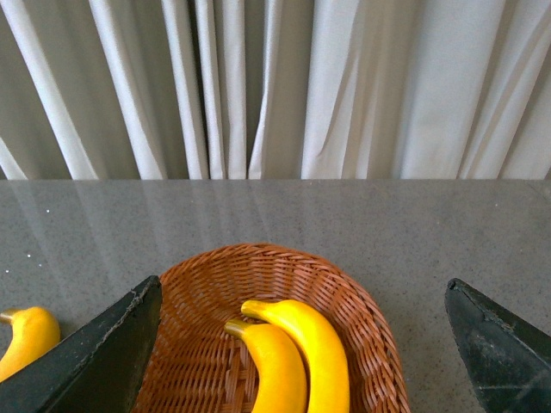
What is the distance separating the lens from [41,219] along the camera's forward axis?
1.830 ft

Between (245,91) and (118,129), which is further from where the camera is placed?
(118,129)

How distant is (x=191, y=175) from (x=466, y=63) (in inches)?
19.78

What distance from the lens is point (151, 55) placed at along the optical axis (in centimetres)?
57.8

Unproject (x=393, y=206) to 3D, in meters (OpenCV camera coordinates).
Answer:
(0.198, -0.006, 0.575)

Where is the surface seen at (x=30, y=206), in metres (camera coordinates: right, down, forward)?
(-0.428, -0.006, 0.592)

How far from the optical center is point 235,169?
660 millimetres

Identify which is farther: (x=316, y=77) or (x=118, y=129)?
(x=118, y=129)

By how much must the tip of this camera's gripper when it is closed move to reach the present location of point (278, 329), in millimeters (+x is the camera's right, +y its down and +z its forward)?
(-5, 93, 232)

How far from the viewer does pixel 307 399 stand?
0.265 meters

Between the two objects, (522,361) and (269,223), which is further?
(269,223)

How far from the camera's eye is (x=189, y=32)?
536 mm

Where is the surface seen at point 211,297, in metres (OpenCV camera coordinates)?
(-0.072, 0.097, 0.382)

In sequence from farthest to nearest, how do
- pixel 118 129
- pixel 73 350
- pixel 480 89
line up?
1. pixel 118 129
2. pixel 480 89
3. pixel 73 350

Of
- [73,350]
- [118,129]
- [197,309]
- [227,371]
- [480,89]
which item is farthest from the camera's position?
[118,129]

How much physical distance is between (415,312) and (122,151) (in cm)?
60.4

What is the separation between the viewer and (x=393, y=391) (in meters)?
0.251

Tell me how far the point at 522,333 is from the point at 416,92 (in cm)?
55.8

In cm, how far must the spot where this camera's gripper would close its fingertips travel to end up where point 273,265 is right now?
28.5

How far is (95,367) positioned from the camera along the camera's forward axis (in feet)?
0.222

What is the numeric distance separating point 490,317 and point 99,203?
2.085ft

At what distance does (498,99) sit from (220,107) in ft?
1.470

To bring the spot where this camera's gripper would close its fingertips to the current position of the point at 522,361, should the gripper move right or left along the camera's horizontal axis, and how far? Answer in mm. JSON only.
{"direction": "right", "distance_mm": 44}

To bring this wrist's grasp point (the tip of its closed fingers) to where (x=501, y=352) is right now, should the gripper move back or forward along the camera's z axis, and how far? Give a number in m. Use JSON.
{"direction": "back", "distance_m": 0.023}

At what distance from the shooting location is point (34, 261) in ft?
1.537

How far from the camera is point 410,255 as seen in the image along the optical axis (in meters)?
0.470

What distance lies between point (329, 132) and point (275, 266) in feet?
0.968
